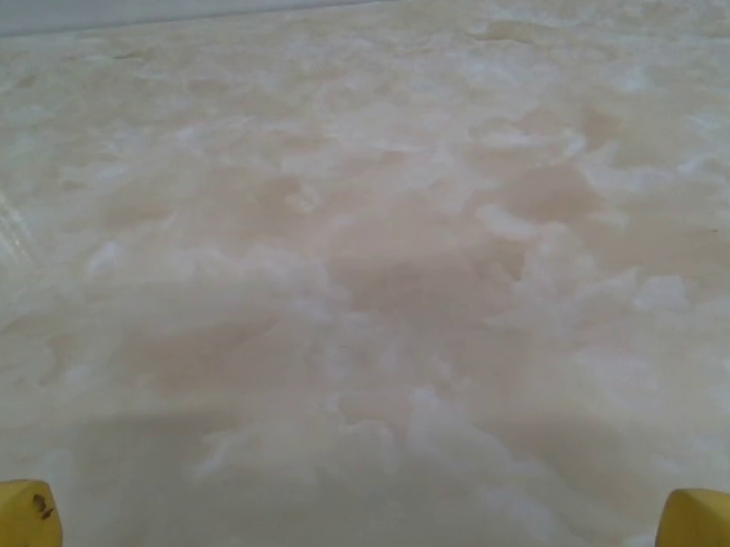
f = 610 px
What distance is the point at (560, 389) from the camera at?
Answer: Around 18 cm.
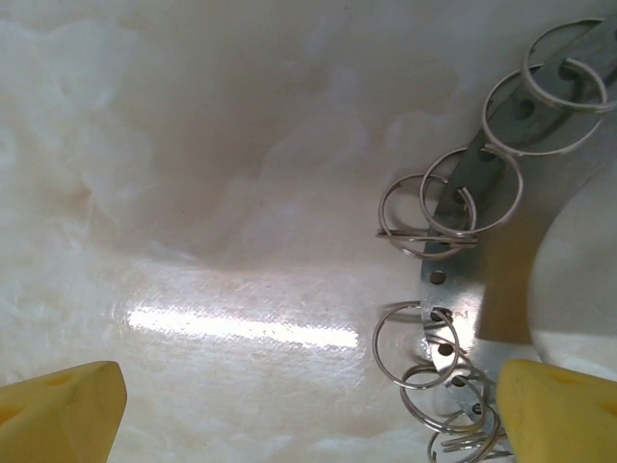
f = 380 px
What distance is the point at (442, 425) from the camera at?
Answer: Around 12 cm.
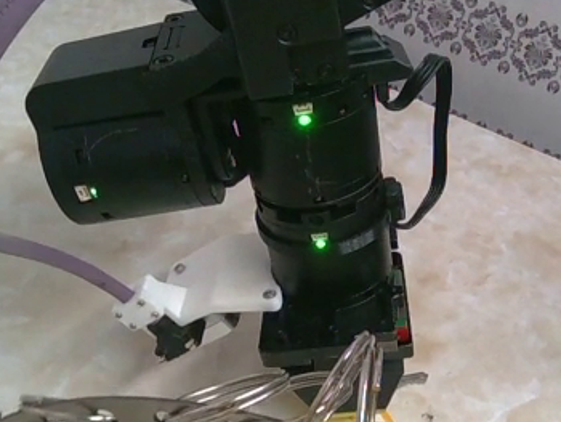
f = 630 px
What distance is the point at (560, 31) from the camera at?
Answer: Around 64 cm.
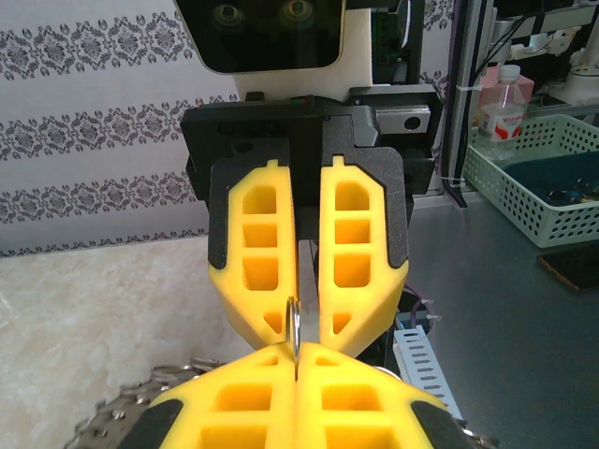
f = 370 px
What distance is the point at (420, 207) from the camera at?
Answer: Around 71 cm.
